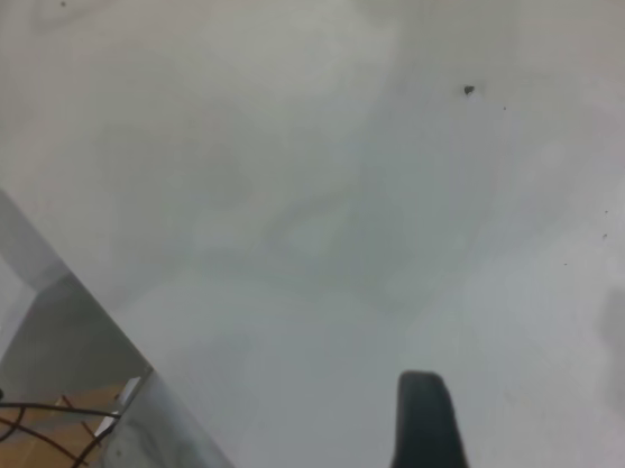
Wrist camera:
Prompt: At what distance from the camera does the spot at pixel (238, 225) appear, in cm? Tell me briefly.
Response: Roughly 38.6 centimeters.

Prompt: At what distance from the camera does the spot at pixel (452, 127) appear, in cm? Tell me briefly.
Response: Roughly 32.5 centimeters.

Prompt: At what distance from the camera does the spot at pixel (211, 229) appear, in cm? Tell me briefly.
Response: Roughly 39.5 centimeters.

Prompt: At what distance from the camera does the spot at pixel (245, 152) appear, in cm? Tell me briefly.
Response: Roughly 38.4 centimeters.

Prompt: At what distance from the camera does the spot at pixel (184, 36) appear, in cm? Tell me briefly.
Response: Roughly 40.8 centimeters.

